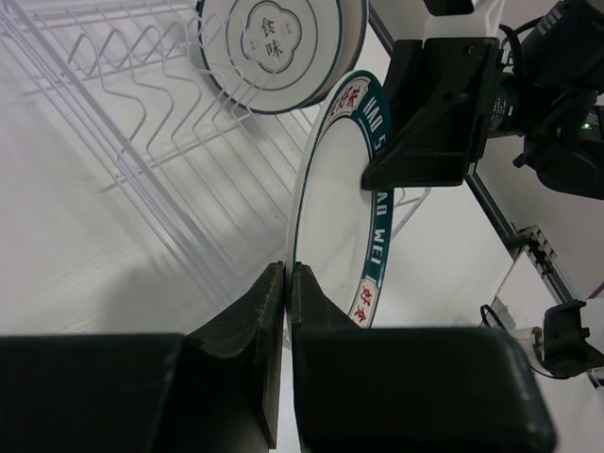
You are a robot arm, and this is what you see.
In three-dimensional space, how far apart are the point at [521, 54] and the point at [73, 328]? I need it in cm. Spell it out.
Forty-two centimetres

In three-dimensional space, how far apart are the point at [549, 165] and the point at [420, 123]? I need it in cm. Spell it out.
Fifteen centimetres

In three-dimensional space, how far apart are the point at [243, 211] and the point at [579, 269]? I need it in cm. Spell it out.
Eighty-eight centimetres

